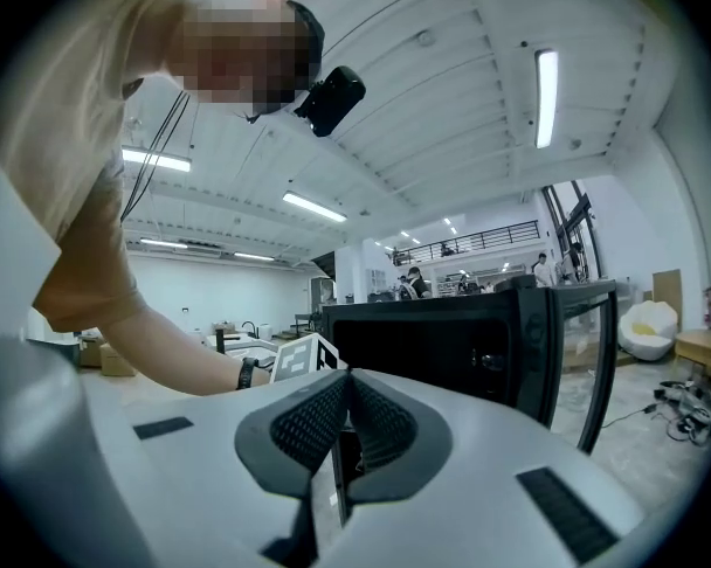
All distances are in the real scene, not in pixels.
**Question:** Say how far the spot at (x=297, y=270) is from the spot at (x=447, y=181).
**Answer:** 5.47 m

**Question:** distance camera the spot at (x=447, y=181)
**Answer:** 3.02 m

**Question:** Not the pixel distance, the real one: how far is the spot at (x=455, y=174) from the spot at (x=361, y=248)?
**Answer:** 2.94 m

